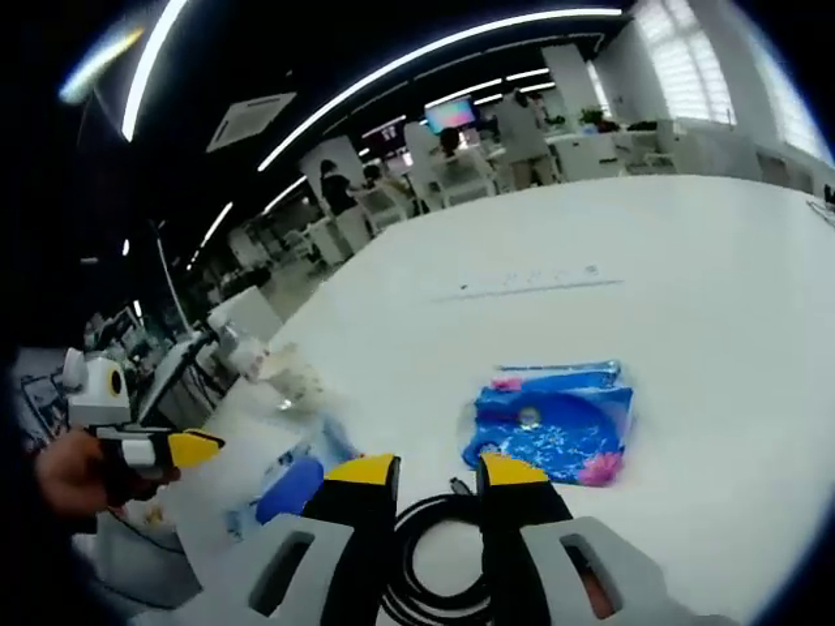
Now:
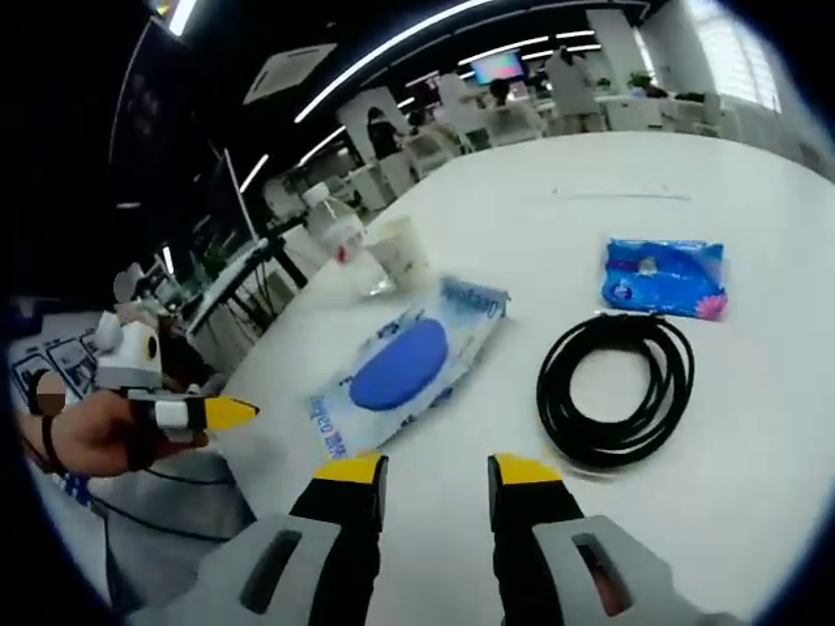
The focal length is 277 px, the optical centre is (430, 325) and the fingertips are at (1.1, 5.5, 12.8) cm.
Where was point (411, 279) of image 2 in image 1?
[306, 405]
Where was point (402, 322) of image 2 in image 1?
[295, 454]
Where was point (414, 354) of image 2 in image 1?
[302, 488]
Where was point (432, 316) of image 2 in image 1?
[317, 453]
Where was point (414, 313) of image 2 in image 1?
[304, 447]
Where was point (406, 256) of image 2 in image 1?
[296, 386]
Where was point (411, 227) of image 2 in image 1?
[298, 358]
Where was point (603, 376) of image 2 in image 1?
[450, 544]
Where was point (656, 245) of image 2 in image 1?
[541, 393]
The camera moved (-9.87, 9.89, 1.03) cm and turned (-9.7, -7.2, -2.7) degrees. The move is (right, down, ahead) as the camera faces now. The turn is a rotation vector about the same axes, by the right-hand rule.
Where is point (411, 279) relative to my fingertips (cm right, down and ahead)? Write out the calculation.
Same point in image 1: (306, 405)
Lens distortion: too large to triangulate
Depth ≈ 34.6 cm
Right of the camera = (x - centre x) · depth / focal length = (411 - 430) · 34.6 / 277 = -2.4 cm
Down from the camera = (y - centre y) · depth / focal length = (279 - 325) · 34.6 / 277 = -5.7 cm
Offset = (right, down, depth) - fingertips = (-2.4, -5.7, 34.6) - (1.1, 5.5, 12.8) = (-3.5, -11.2, 21.8) cm
Would closing now pinch that exact spot? no
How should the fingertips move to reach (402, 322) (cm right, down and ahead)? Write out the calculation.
Same point in image 1: (295, 454)
Lens distortion: too large to triangulate
Depth ≈ 30.2 cm
Right of the camera = (x - centre x) · depth / focal length = (402 - 430) · 30.2 / 277 = -3.1 cm
Down from the camera = (y - centre y) · depth / focal length = (322 - 325) · 30.2 / 277 = -0.3 cm
Offset = (right, down, depth) - fingertips = (-3.1, -0.3, 30.2) - (1.1, 5.5, 12.8) = (-4.2, -5.8, 17.4) cm
Would closing now pinch that exact spot? no
